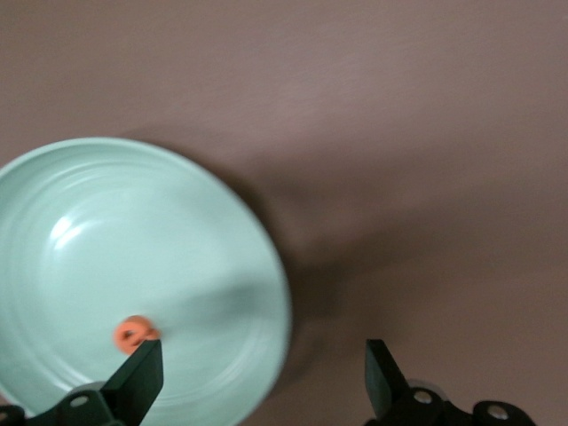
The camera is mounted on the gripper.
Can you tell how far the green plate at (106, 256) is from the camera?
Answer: Approx. 21 centimeters.
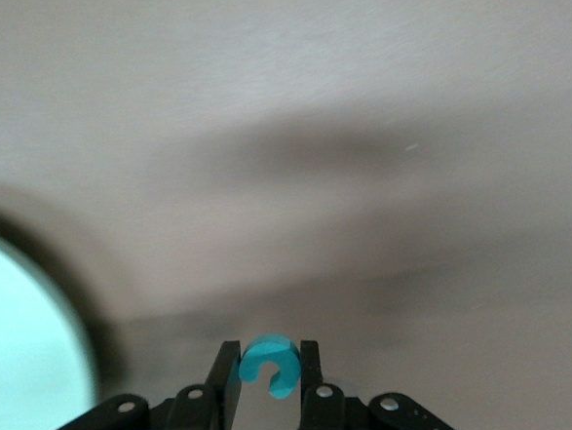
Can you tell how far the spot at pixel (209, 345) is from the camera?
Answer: Approx. 22 centimeters.
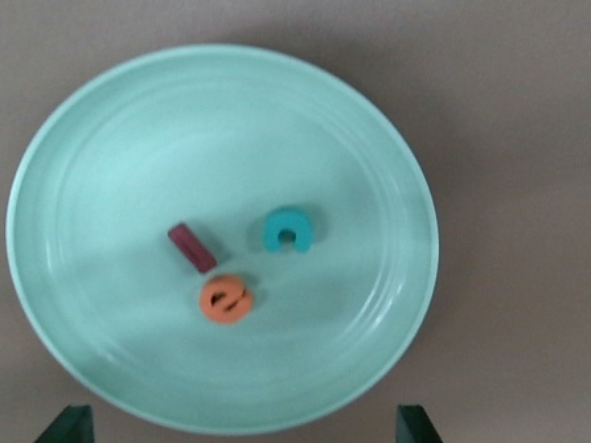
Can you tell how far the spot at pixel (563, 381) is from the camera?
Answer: Approx. 30 centimeters.
